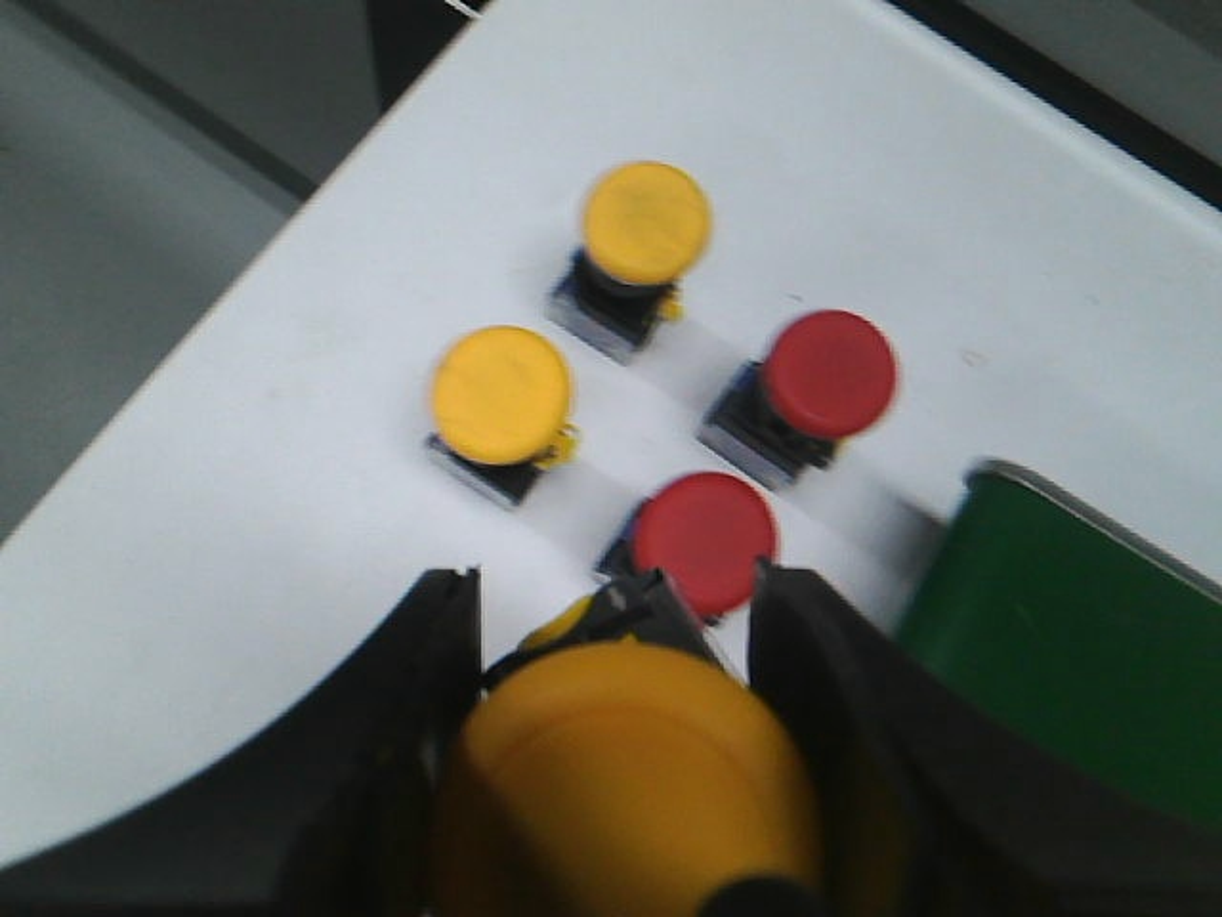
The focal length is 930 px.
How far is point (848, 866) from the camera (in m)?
0.09
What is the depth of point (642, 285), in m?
0.27
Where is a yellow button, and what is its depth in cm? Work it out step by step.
Location: (646, 228)
Opposite edges: (585, 224), (709, 224)
Size in pixels = 709 - 585 = 124 px
Physical size ~ 3.5 cm
Distance from the camera = focal length * physical size / size in pixels = 930 * 3.5 / 124 = 26.2 cm
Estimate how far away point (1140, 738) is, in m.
0.25
